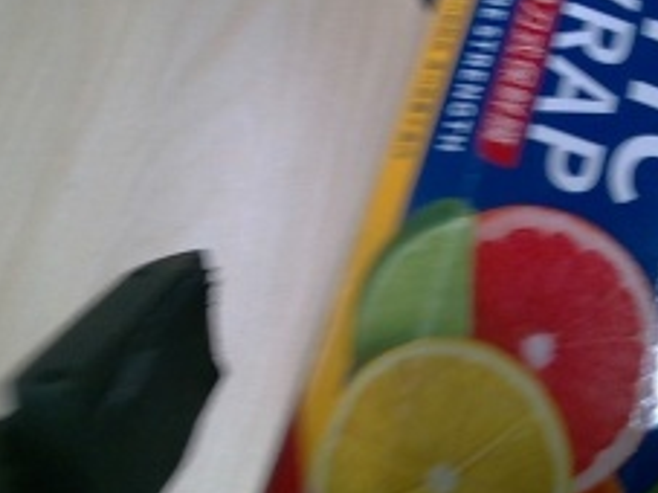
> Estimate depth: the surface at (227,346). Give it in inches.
7.9 in
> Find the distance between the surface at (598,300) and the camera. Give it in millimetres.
75 mm
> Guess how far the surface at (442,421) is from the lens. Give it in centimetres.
7.4 cm
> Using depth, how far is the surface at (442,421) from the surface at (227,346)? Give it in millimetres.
135 mm
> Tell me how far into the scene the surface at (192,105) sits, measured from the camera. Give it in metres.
0.215 m
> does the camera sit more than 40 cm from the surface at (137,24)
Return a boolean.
false
